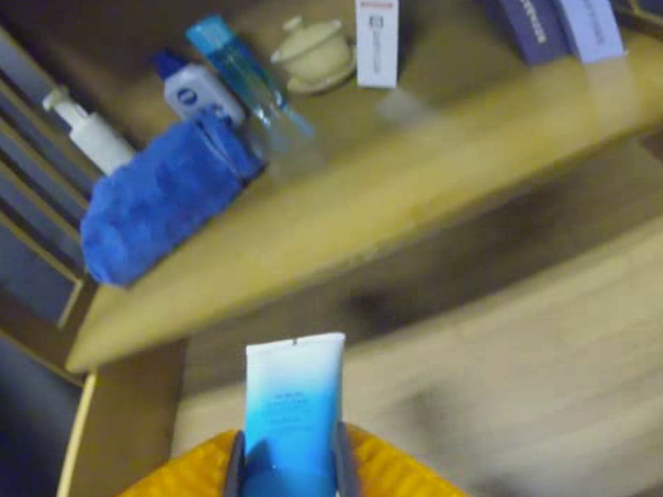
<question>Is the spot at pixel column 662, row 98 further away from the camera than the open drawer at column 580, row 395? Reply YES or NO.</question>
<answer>NO.</answer>
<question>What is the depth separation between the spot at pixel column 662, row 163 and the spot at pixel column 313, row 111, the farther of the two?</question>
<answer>10.9 cm.</answer>
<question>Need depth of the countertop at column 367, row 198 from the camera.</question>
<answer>29.0 cm.</answer>
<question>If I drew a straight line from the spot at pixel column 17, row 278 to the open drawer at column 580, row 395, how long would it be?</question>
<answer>74.9 cm.</answer>
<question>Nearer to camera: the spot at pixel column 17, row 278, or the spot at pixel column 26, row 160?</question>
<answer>The spot at pixel column 26, row 160.</answer>
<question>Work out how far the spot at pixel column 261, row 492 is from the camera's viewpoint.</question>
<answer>11.8 cm.</answer>
